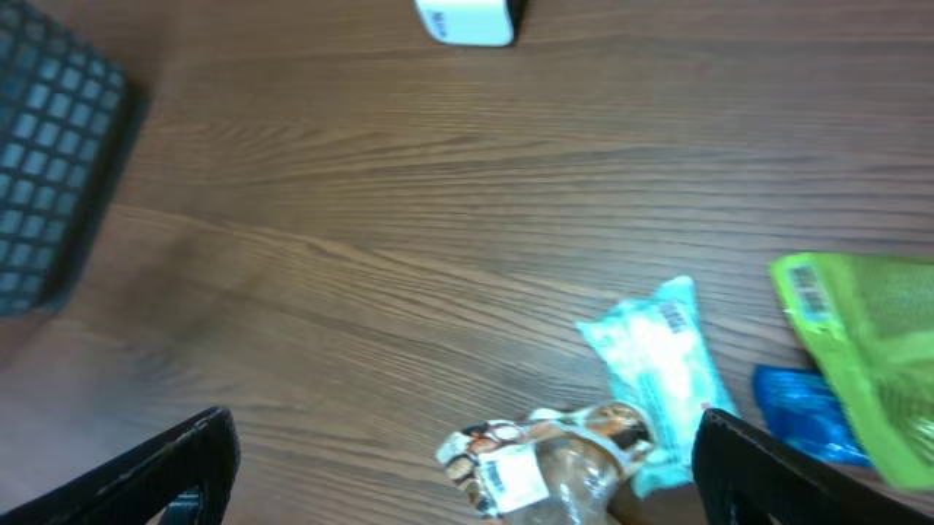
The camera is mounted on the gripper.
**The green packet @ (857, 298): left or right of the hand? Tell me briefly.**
Right!

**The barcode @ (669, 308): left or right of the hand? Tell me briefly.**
Right!

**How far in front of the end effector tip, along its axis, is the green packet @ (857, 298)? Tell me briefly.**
Roughly 0.176 m.

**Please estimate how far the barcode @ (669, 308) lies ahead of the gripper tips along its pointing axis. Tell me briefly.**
It's 0.208 m.

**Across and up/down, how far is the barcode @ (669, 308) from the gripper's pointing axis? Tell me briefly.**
Move 0.139 m right and 0.092 m down.

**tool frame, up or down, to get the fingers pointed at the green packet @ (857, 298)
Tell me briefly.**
Move the gripper down.

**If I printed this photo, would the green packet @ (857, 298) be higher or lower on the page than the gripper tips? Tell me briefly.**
In the photo, the green packet @ (857, 298) appears higher than the gripper tips.

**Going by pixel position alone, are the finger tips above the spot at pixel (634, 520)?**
Yes.

